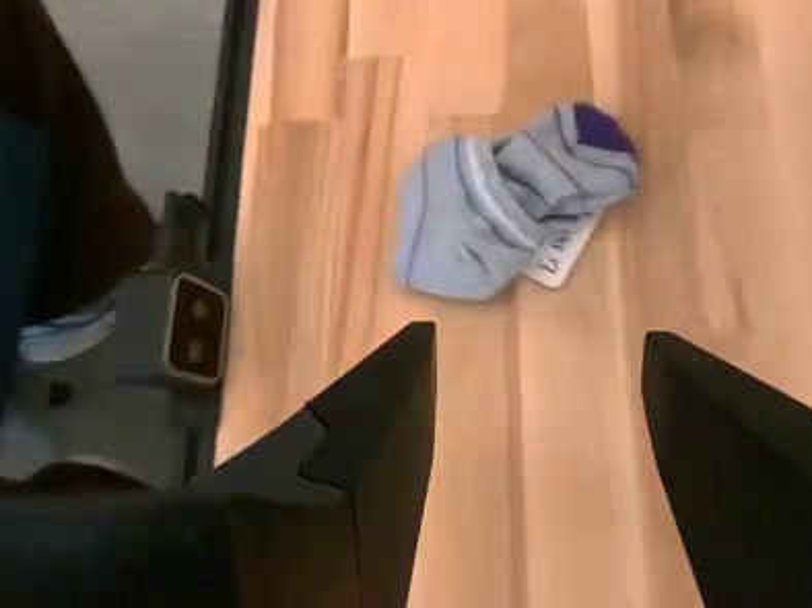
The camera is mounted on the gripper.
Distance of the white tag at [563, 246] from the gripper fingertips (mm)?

That's about 214 mm.

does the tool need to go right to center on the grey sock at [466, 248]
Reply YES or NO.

NO

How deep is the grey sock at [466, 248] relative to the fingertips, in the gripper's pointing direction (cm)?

18.0 cm forward.

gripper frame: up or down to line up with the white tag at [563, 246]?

Go down.

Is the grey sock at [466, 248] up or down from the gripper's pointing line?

Move the gripper down.

